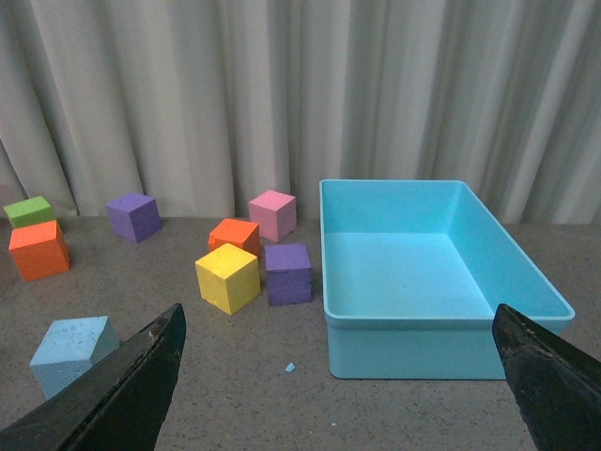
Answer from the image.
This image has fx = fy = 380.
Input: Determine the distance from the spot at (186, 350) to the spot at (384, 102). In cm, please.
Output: 52.2 cm
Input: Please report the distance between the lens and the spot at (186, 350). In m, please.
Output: Somewhere near 0.442 m.
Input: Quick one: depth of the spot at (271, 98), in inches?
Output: The spot at (271, 98) sits about 24.4 in away.
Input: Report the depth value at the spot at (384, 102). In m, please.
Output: Somewhere near 0.671 m.
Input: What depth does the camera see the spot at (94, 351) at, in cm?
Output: About 36.8 cm from the camera.
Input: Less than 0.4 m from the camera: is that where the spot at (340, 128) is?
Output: no
